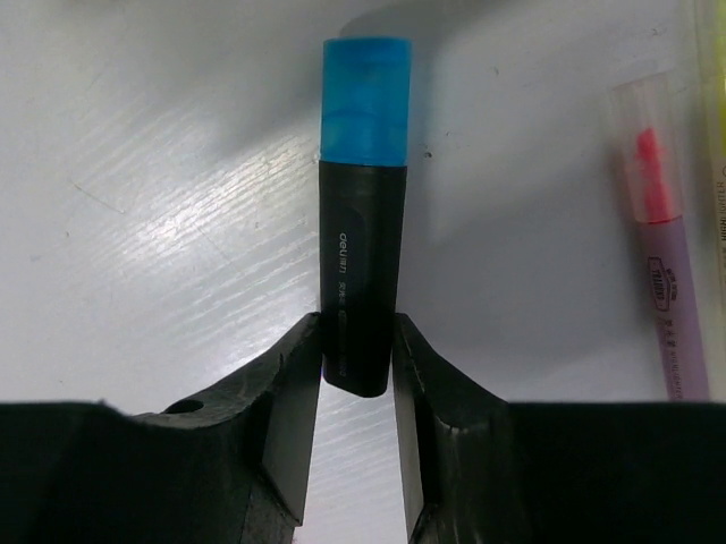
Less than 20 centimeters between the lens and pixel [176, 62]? yes
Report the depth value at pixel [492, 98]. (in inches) 5.0 inches
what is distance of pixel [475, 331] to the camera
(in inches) 5.8 inches
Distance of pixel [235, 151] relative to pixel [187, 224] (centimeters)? 3.0 centimeters
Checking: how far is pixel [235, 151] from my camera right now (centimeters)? 14.0 centimeters
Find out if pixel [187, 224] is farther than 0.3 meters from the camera no
